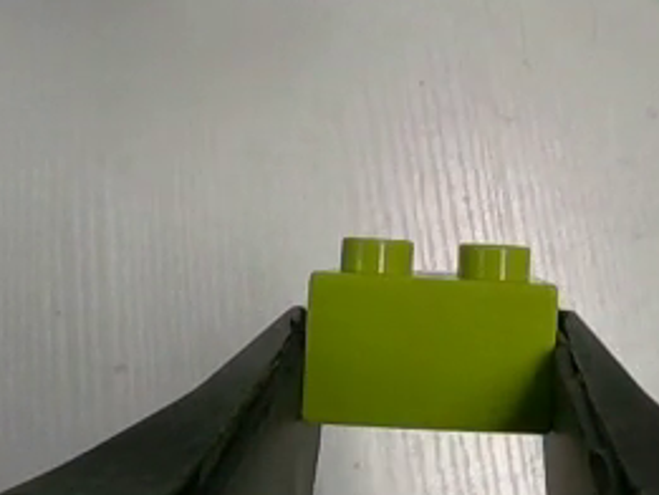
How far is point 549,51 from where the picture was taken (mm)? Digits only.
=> 313
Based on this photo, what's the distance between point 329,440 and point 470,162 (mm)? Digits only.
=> 94
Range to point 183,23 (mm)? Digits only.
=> 311
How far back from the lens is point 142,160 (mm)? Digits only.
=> 303
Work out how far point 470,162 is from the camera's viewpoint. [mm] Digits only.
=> 305
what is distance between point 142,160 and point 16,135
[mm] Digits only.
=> 37
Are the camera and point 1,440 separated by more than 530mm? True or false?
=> False.
